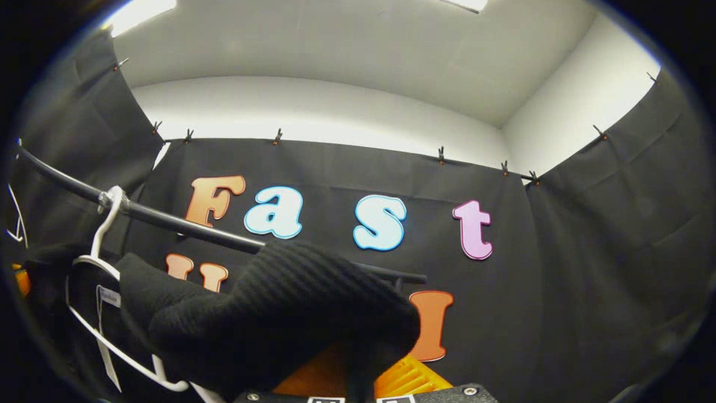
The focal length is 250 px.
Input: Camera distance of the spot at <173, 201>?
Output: 34.8 inches or so.
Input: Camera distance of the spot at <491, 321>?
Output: 27.5 inches or so.
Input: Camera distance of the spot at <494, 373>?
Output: 23.1 inches or so.
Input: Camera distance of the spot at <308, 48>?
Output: 67.6 inches or so.
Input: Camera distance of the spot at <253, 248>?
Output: 10.2 inches or so.
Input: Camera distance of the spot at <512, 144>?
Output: 83.0 inches or so.
